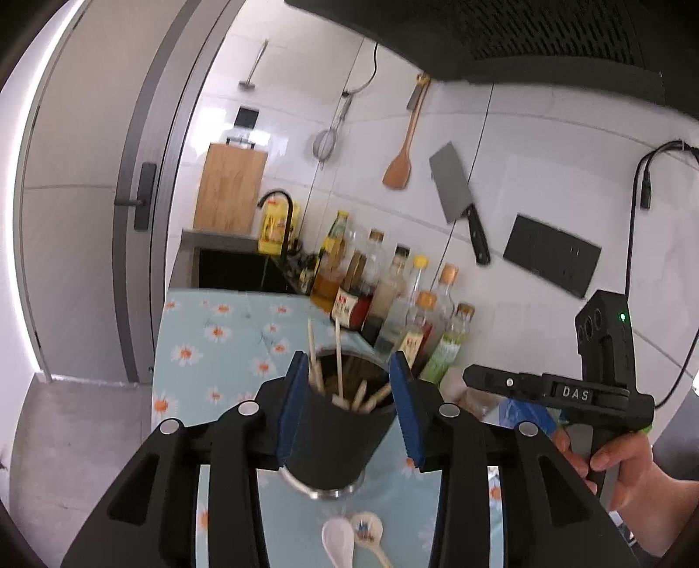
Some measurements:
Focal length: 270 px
(1) Are the camera and point (476, 352) separated by more than 90 cm? True or false?
Solution: false
(2) please estimate depth for point (199, 401)
Solution: 33.4 cm
(3) What depth would a depth sensor at the camera report for point (419, 121)?
Solution: 61.5 cm
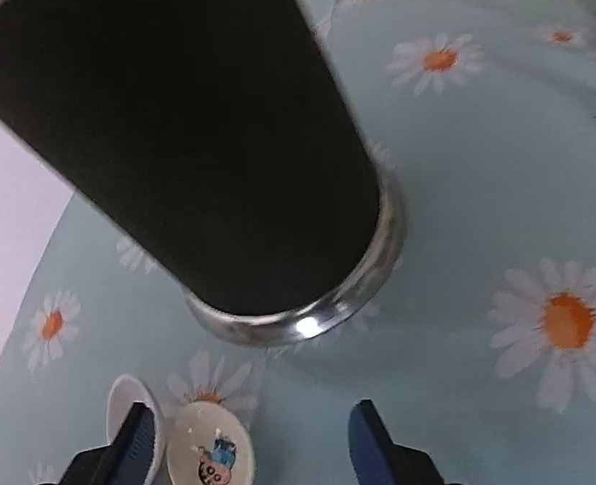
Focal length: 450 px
(4) Are the camera and point (557, 297) separated by more than 8 cm? True or false?
Solution: true
(5) please estimate depth for point (534, 155)
Solution: 19.2 cm
(6) What depth would a depth sensor at the camera report for point (372, 379)?
Solution: 16.3 cm
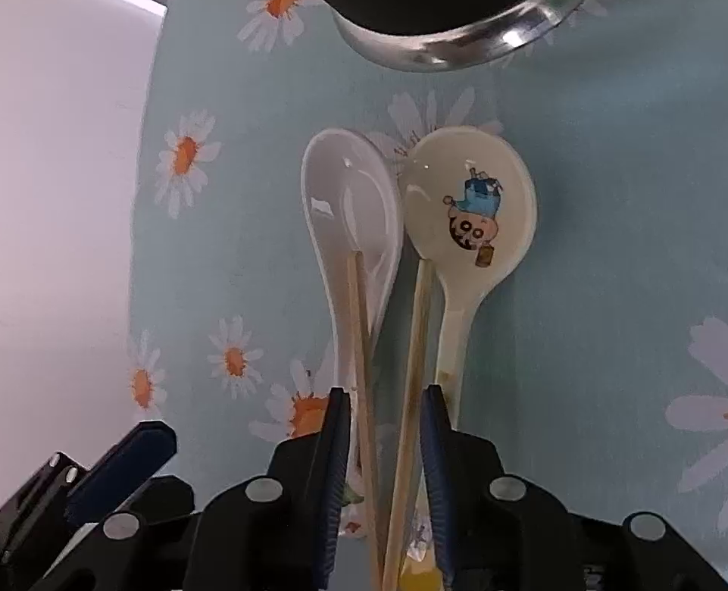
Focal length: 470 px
(7) Are the camera and point (217, 27) separated by more than 57 cm? True or false?
Solution: false
(8) please estimate depth for point (515, 520)
Solution: 7.0 cm
(9) What depth would a depth sensor at the camera report for point (217, 167)?
Solution: 21.4 cm
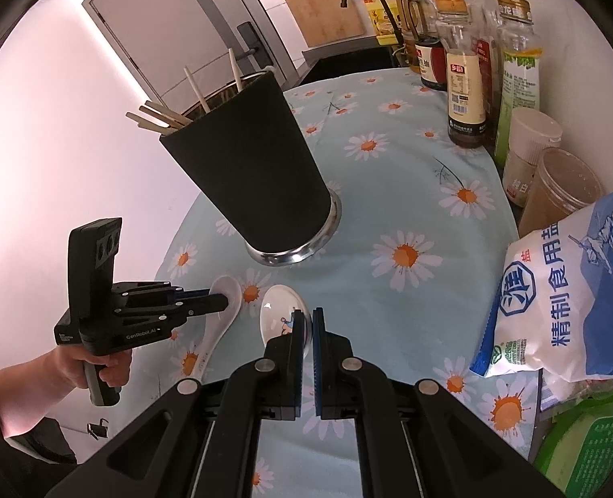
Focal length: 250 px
(10) Are the camera and point (117, 156) separated by more than 170 cm? True or false?
Solution: false
(11) please estimate depth for point (516, 232)
Solution: 16.6 cm
(12) What depth would a depth sensor at the camera report for point (167, 148)?
Solution: 16.1 cm
